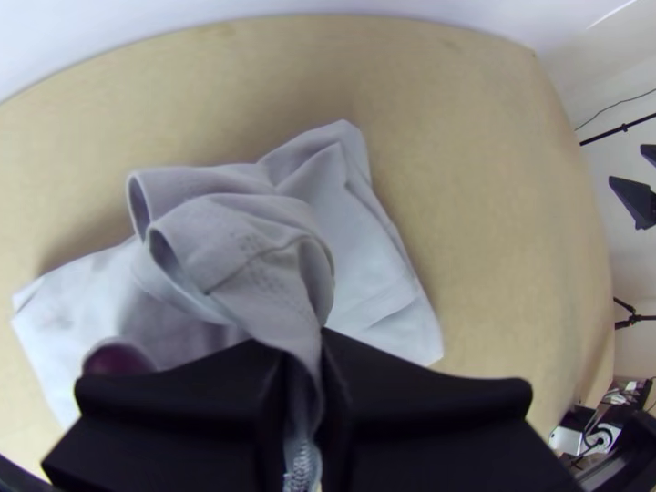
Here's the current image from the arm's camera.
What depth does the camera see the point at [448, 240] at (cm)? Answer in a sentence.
The image puts the point at [448, 240] at a depth of 30.1 centimetres.
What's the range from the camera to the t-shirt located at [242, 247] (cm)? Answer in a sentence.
The z-distance from the camera to the t-shirt located at [242, 247] is 9.6 centimetres.
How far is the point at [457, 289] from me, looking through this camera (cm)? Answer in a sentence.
Relative to the camera, the point at [457, 289] sits at a depth of 30.0 centimetres.
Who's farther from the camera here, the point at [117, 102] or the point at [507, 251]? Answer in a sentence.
Looking at the point at [117, 102] and the point at [507, 251], the one further back is the point at [507, 251].
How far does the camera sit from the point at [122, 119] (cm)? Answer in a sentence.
The range from the camera to the point at [122, 119] is 20.9 centimetres.
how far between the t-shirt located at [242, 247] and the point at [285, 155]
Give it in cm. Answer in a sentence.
In the real scene, the t-shirt located at [242, 247] and the point at [285, 155] are separated by 14.6 centimetres, point to point.
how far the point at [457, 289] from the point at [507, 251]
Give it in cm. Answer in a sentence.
distance from the point at [457, 289] to the point at [507, 251] is roughly 9.8 centimetres
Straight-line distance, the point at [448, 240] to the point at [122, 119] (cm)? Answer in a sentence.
As the crow flies, the point at [448, 240] to the point at [122, 119] is 32.3 centimetres.
